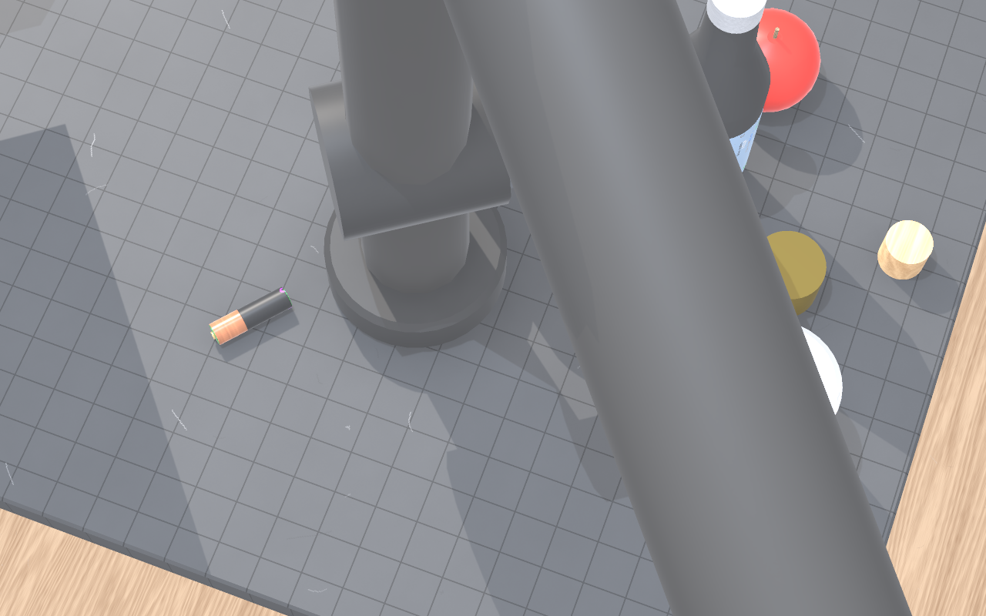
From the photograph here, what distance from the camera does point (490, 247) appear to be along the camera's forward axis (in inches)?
47.10

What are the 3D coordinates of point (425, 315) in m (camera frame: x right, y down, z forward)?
(-0.040, 0.004, 1.180)

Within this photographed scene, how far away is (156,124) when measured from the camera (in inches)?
49.66

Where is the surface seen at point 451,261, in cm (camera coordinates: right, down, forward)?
(-2.4, -2.7, 116.1)

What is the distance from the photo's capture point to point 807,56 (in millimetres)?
1225

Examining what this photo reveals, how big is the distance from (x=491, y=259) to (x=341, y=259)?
90mm

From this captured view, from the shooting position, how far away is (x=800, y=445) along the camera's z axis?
55.0cm

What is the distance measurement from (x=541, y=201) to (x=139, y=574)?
1.32 meters

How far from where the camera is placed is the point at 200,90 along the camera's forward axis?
127.0 centimetres

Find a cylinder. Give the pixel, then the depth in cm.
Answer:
(905, 249), 120.9 cm

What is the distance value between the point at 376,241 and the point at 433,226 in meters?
0.05

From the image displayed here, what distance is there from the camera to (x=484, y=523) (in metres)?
1.17

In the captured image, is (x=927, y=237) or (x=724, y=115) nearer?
(x=724, y=115)

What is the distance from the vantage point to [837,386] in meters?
1.09

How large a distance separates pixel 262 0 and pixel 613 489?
39.7 cm

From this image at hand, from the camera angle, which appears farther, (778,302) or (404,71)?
(404,71)

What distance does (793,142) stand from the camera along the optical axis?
1.26m

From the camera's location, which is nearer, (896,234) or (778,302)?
(778,302)
